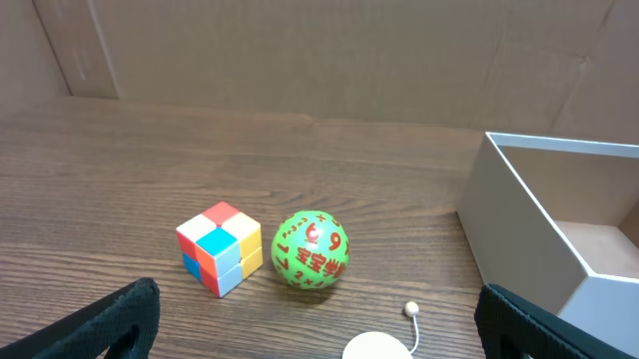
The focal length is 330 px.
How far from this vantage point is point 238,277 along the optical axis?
0.902ft

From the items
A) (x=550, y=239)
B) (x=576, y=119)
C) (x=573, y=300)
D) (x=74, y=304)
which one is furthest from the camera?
(x=576, y=119)

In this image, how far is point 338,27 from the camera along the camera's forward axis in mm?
513

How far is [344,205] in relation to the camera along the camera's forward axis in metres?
0.382

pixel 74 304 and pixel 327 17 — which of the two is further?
pixel 327 17

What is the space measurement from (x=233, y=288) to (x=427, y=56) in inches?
18.20

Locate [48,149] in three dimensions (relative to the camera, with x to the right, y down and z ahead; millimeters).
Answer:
(-386, -45, 454)

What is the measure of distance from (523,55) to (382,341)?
511mm

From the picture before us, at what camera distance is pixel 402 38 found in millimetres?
516

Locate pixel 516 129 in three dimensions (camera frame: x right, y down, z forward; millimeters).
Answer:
(358, -95, 589)

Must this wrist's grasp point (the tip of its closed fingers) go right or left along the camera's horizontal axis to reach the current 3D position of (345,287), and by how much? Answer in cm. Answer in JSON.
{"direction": "right", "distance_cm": 2.3}

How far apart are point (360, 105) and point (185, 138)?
302mm

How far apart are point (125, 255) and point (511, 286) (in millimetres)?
337

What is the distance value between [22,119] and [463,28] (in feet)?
2.383

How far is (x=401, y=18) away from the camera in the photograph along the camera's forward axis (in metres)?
0.500

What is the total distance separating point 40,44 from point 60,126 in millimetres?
171

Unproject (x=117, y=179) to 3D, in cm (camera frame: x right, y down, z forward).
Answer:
(-25.5, -0.2, 40.3)

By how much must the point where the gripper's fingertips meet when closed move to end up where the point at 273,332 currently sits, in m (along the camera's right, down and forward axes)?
(-0.036, 0.082, 0.151)

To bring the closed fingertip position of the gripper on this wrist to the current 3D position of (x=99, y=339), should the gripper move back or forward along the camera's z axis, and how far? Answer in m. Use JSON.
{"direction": "back", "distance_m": 0.025}

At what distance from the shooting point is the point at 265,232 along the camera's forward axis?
0.336 m

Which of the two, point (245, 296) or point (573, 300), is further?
point (245, 296)

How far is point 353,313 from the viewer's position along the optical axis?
0.263m

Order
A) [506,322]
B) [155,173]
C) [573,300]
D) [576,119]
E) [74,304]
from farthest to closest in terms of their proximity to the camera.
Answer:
[576,119], [155,173], [74,304], [573,300], [506,322]

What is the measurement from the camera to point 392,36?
0.515 meters

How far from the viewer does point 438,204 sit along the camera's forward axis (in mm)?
394

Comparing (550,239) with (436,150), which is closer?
(550,239)

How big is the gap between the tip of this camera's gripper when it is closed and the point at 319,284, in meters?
0.167
